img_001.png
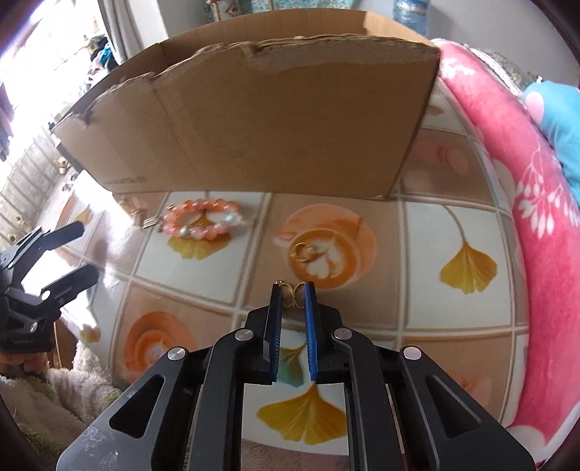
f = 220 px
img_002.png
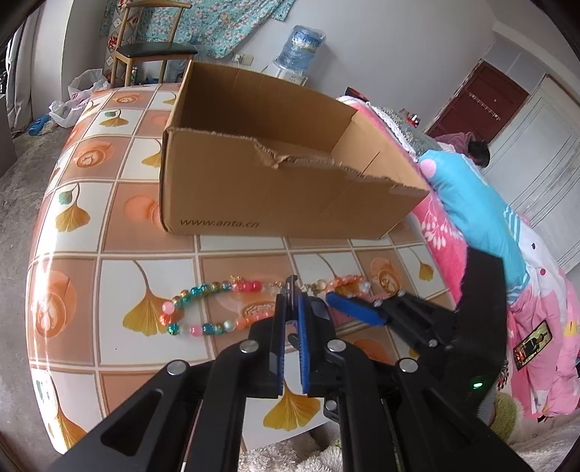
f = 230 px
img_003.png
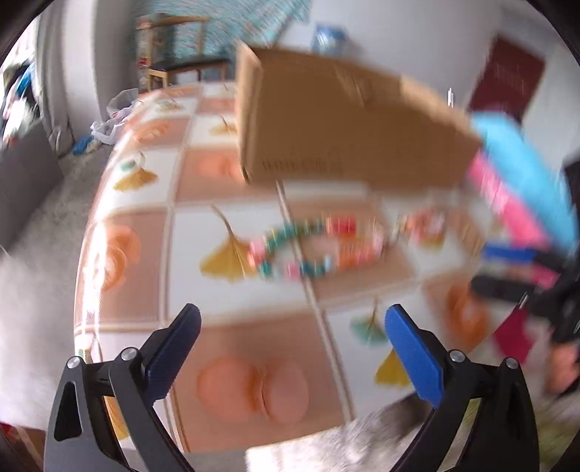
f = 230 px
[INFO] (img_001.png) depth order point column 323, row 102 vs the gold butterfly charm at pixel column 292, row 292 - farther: The gold butterfly charm at pixel column 292, row 292.
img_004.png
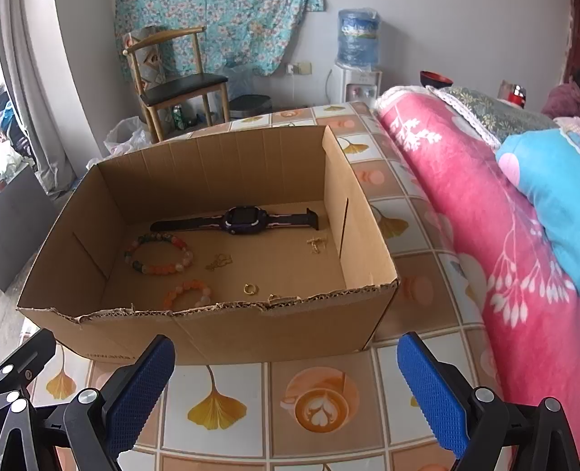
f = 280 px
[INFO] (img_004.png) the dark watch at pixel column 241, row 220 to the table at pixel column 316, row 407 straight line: 0.221 meters.
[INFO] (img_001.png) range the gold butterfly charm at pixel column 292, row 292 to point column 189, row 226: 0.092 meters.
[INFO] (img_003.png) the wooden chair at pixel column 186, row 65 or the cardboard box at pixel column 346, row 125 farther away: The wooden chair.
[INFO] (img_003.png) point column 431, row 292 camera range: 0.167 meters.
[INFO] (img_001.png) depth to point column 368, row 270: 0.130 meters.
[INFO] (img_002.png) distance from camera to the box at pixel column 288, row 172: 0.176 meters.
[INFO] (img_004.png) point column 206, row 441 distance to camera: 0.177 meters.
